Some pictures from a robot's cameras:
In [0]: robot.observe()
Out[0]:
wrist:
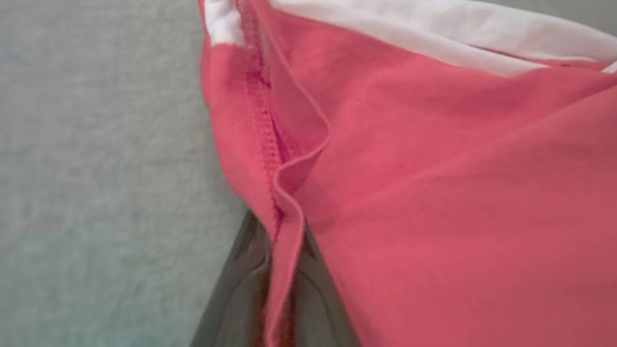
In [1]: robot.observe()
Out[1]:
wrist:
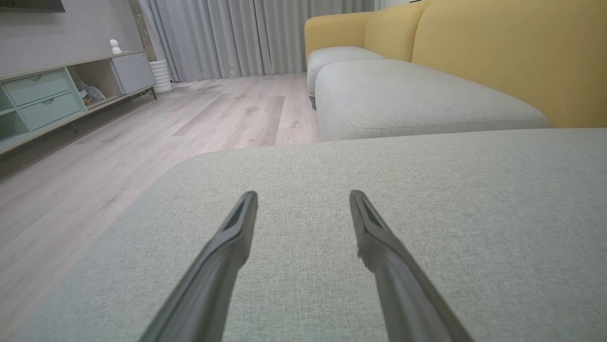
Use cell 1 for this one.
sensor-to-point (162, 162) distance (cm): 123
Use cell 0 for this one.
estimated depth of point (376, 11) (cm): 13
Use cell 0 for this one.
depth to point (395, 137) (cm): 12
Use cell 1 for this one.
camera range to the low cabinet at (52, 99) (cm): 144
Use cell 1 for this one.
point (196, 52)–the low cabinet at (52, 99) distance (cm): 222
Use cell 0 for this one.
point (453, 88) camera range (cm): 13
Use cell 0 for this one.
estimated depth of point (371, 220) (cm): 10
